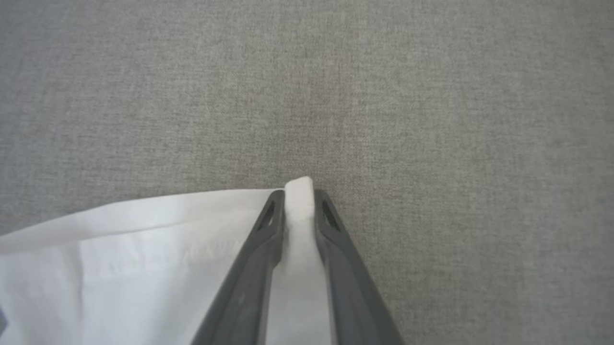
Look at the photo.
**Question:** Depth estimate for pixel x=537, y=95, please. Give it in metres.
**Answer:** Approximately 0.116 m.

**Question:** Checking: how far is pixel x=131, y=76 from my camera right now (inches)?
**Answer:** That's 4.6 in.

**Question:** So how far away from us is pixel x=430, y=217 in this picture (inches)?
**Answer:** Somewhere near 4.1 in.

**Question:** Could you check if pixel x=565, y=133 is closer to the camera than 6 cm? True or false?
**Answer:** False

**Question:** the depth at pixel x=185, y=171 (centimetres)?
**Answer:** Approximately 10.7 cm.

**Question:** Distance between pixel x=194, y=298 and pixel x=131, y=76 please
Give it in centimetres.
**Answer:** Estimated: 11.1 cm.

